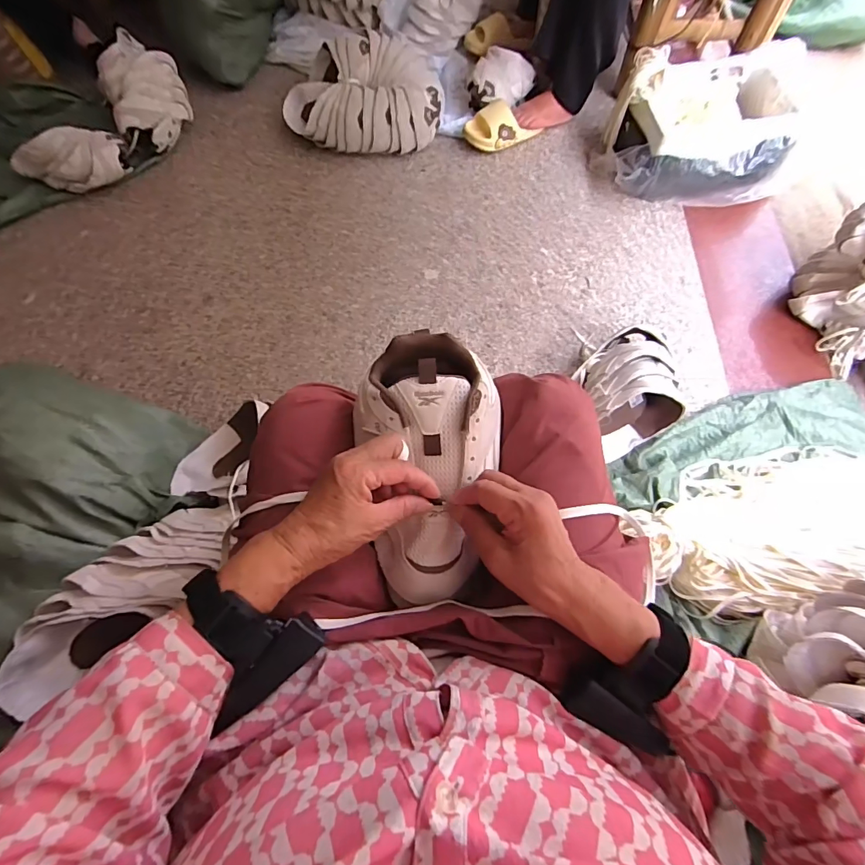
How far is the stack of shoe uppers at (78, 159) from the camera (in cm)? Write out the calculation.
Edges: (12, 153), (130, 170)
True size ~ 31.1 cm
Size in pixels = sqrt((130 - 12)**2 + (170 - 153)**2) = 119 px
Focal length ~ 440 px
Distance = focal length * true size / size in pixels = 440 * 31.1 / 119 = 115.0 cm
